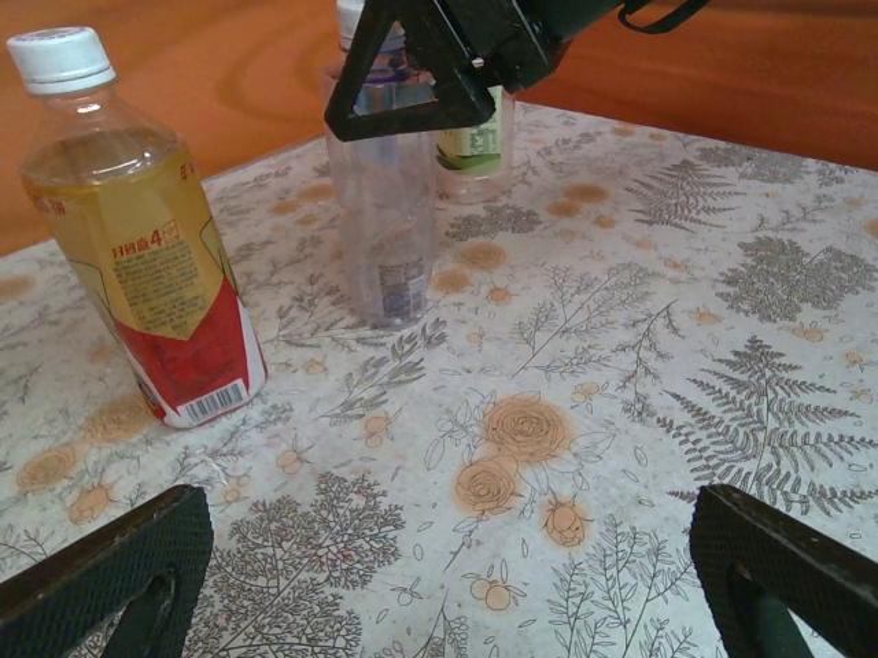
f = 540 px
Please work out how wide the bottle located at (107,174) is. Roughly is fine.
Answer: 62 mm
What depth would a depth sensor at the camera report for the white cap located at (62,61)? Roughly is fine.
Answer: 189 mm
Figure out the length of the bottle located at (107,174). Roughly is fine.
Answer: 181 mm
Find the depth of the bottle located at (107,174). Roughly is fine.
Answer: 203 mm
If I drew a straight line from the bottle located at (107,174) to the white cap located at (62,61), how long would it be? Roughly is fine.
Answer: 40 mm
